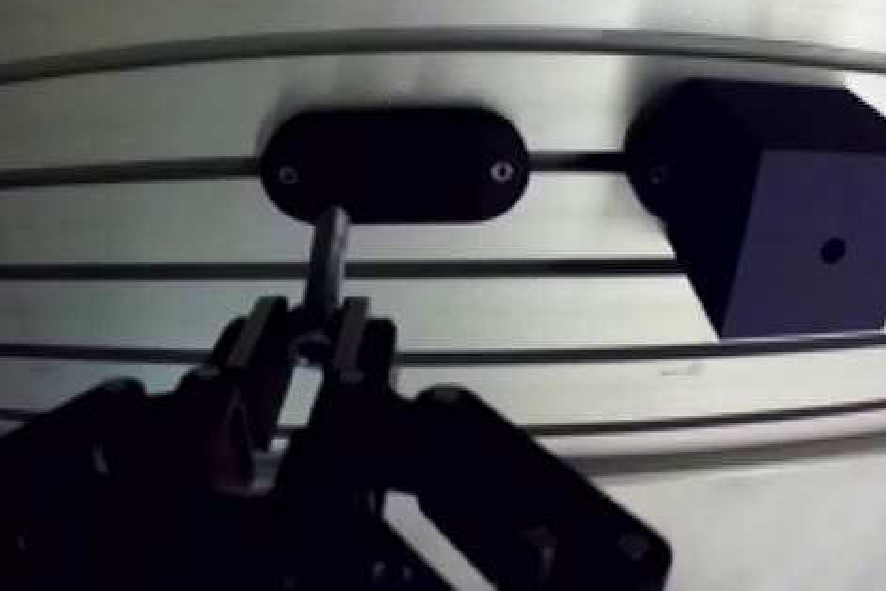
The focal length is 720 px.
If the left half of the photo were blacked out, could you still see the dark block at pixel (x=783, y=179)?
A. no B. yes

B.

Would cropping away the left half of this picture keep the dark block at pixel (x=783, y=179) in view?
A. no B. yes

B.

